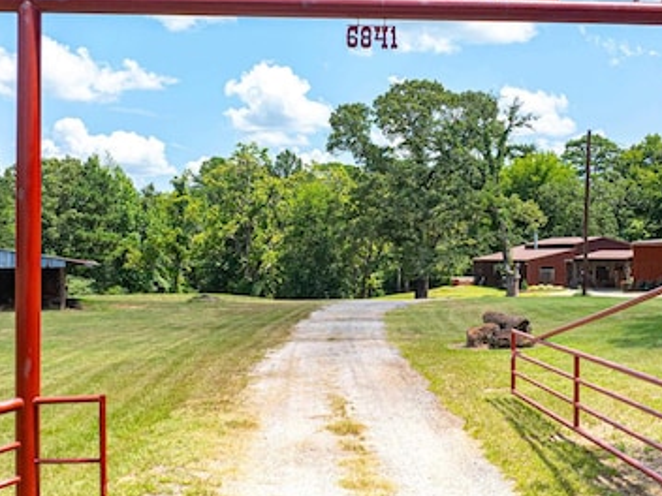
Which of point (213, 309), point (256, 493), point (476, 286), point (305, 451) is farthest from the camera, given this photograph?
point (476, 286)

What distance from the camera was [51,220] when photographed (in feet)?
185

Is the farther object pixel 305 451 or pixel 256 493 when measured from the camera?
pixel 305 451

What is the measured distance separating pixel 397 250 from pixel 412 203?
3.84m

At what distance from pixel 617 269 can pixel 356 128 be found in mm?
21572

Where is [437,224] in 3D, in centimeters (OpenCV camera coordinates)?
(626, -139, 4284)

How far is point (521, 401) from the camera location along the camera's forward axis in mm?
9887

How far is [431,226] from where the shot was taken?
141ft

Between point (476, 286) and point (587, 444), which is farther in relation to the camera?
point (476, 286)

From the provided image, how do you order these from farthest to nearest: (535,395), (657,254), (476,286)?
(476,286) > (657,254) > (535,395)

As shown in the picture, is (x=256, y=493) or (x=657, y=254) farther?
(x=657, y=254)

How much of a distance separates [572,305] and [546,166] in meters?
49.1

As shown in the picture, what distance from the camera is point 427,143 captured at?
4271cm

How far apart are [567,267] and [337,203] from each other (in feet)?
56.9

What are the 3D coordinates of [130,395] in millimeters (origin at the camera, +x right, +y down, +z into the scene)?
(-3013, 2220, 10937)

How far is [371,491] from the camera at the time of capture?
6070mm

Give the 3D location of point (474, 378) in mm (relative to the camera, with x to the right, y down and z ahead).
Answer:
(2332, 2116, 11800)

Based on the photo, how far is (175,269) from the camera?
201 ft

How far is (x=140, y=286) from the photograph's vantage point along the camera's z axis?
59724mm

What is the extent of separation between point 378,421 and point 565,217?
5826 cm

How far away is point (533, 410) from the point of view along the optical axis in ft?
30.6

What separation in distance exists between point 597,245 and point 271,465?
4995 centimetres

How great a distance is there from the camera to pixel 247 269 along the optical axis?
190ft
